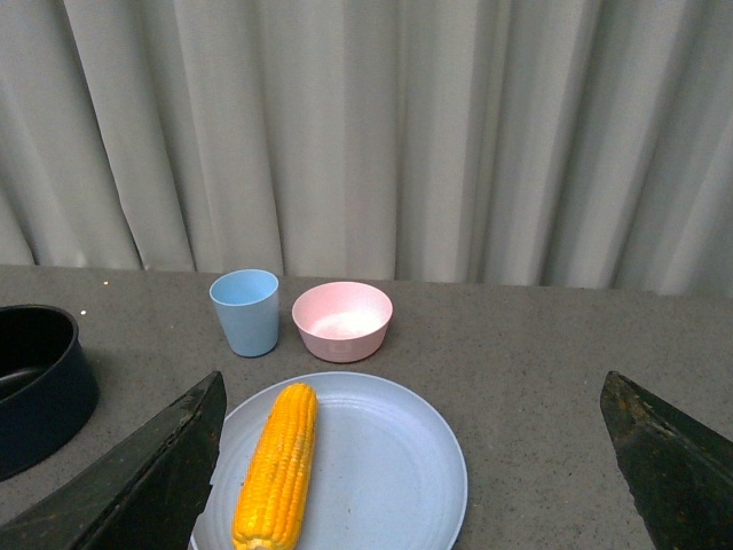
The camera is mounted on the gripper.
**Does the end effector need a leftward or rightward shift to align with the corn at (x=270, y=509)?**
Left

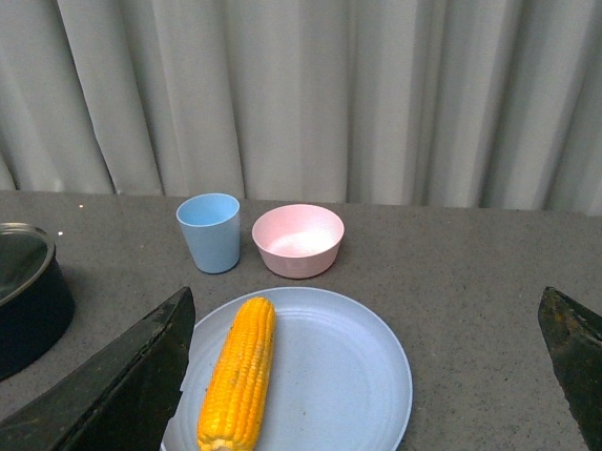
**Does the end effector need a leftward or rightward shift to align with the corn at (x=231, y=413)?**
Left

